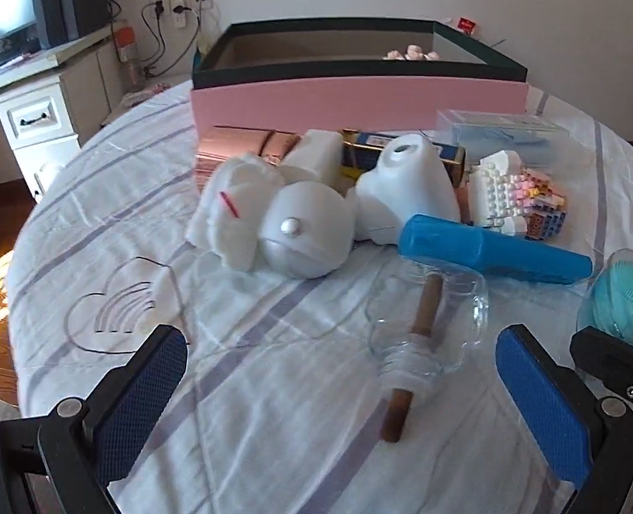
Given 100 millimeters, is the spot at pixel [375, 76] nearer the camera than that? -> no
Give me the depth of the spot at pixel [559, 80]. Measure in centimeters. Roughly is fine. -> 144
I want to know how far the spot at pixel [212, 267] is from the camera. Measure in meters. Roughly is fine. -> 0.18
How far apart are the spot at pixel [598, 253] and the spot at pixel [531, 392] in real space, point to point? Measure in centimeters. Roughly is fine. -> 14
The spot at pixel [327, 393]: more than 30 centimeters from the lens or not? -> no
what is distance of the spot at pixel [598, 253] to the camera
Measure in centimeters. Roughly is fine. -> 17
